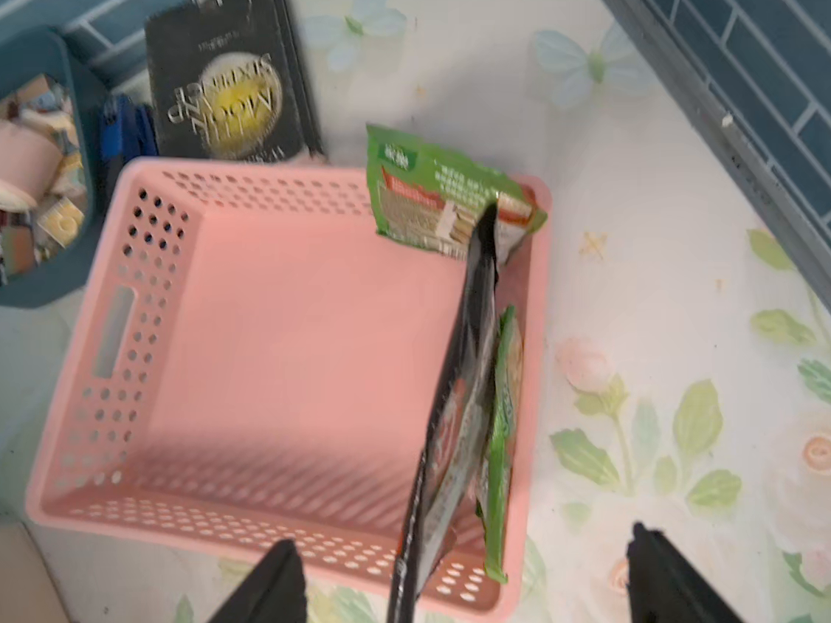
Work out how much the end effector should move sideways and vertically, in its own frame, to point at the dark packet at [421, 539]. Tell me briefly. You'd move 1.3 cm left and 7.2 cm down.
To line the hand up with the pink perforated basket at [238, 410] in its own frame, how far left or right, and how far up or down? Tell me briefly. Move 18.6 cm left and 19.8 cm down.
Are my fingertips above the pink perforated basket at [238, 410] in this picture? No.
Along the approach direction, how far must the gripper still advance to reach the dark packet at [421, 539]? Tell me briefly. It's 5.7 cm.
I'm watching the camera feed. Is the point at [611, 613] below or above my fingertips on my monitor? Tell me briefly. In the image, the point at [611, 613] is below the fingertips.
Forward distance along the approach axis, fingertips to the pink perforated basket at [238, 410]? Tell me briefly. Something like 26.3 cm.
